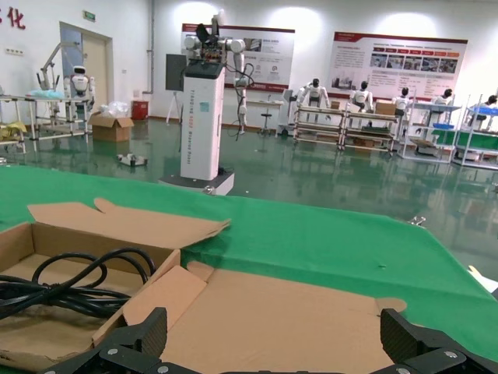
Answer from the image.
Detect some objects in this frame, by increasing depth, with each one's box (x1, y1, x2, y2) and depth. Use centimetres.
brown cardboard box: [0, 199, 229, 371]; 31.6 cm
black cable: [0, 248, 156, 319]; 34.2 cm
open cardboard box: [0, 199, 405, 373]; 34.3 cm
white humanoid robot: [160, 11, 252, 195]; 260.5 cm
metal rack: [0, 96, 26, 153]; 413.6 cm
metal rack: [1, 96, 91, 142]; 516.0 cm
brown cardboard box: [88, 113, 134, 143]; 535.2 cm
white humanoid robot: [64, 65, 96, 120]; 561.8 cm
white plastic bag: [100, 101, 129, 118]; 566.8 cm
green exit sign: [83, 11, 96, 22]; 584.0 cm
metal rack: [398, 98, 461, 164]; 591.5 cm
brown cardboard box: [375, 100, 396, 115]; 606.9 cm
wall poster: [327, 32, 468, 100]; 608.9 cm
metal rack: [342, 112, 398, 156]; 613.5 cm
white humanoid robot: [349, 81, 374, 112]; 625.6 cm
white humanoid robot: [298, 78, 330, 123]; 644.6 cm
wall poster: [181, 23, 295, 92]; 657.6 cm
red box: [132, 101, 149, 120]; 702.1 cm

